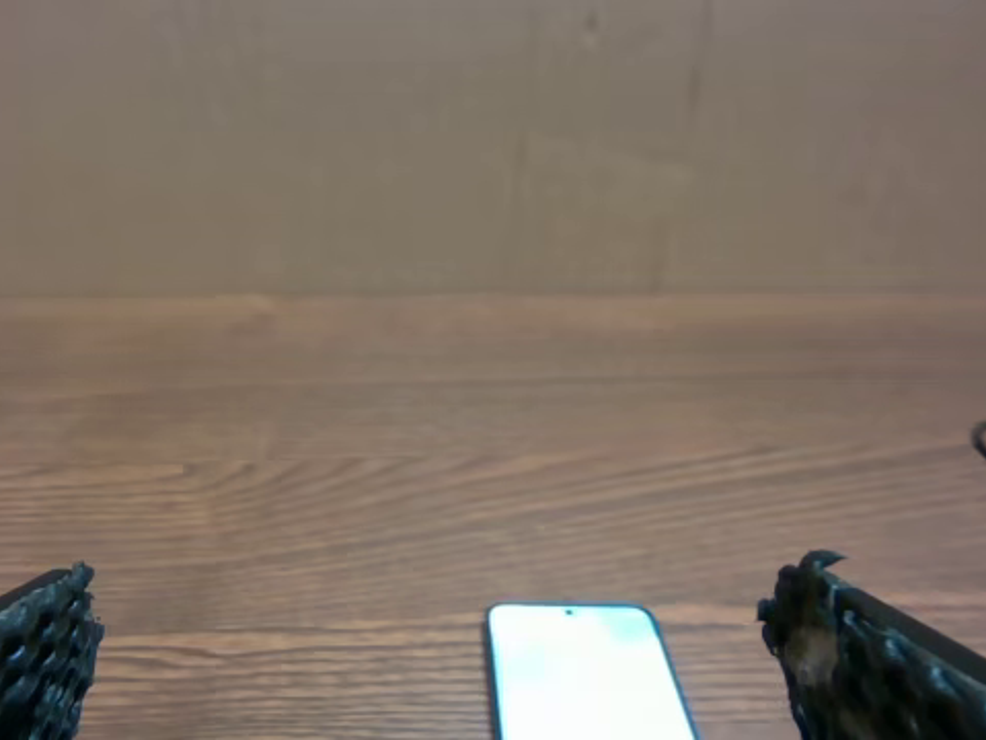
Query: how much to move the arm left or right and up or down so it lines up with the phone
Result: 6.9 cm to the right, 16.0 cm down
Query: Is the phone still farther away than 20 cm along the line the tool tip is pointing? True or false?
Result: false
